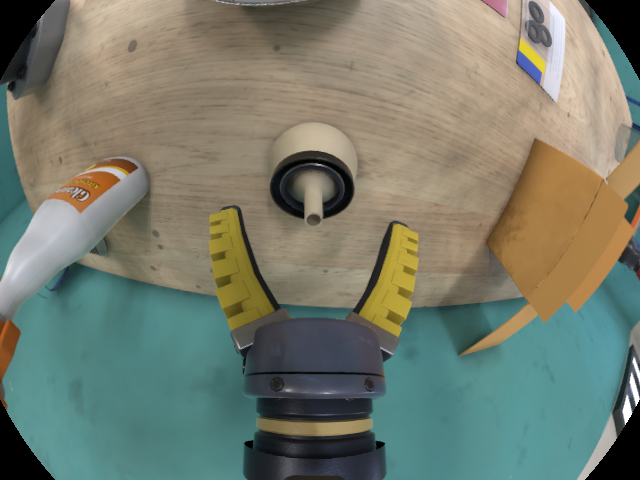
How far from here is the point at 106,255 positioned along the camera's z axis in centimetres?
24.7

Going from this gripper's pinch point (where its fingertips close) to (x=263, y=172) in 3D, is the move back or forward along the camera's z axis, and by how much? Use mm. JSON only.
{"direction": "forward", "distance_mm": 67}

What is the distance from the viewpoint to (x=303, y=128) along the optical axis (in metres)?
0.158

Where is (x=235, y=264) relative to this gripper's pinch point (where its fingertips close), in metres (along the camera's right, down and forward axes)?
(-0.033, 0.013, -0.037)

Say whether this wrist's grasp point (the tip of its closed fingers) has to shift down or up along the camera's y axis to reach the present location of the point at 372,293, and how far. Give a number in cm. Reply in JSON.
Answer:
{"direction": "down", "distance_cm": 2.5}

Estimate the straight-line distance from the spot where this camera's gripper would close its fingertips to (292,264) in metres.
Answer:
0.149

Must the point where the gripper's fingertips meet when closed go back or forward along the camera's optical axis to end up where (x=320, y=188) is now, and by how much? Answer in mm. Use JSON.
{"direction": "forward", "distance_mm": 20}

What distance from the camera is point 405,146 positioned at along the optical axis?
17.6cm

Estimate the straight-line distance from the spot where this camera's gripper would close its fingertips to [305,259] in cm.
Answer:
14.0

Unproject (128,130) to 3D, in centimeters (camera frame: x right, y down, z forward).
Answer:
(-20.2, -11.5, 14.1)

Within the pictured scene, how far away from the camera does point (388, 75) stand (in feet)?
0.445

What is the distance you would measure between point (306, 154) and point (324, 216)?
62 millimetres

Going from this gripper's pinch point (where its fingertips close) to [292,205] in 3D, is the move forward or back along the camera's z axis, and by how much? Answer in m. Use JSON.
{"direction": "forward", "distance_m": 0.049}

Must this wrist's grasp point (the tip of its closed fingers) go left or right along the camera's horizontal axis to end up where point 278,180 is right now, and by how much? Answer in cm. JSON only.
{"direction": "left", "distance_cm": 2.9}

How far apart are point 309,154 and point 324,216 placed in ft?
0.203

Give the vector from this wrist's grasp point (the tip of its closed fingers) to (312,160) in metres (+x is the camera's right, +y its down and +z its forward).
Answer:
(-0.003, -0.053, 0.020)

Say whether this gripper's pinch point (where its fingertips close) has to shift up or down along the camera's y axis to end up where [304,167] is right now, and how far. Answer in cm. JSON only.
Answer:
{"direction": "up", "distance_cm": 4.7}

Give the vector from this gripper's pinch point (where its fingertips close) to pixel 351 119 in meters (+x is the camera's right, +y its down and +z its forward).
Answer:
(0.029, -0.100, 0.039)

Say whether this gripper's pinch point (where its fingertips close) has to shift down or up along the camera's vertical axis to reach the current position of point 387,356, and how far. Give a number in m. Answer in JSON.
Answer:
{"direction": "down", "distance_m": 0.043}

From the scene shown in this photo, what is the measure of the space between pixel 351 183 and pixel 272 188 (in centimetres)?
6.0
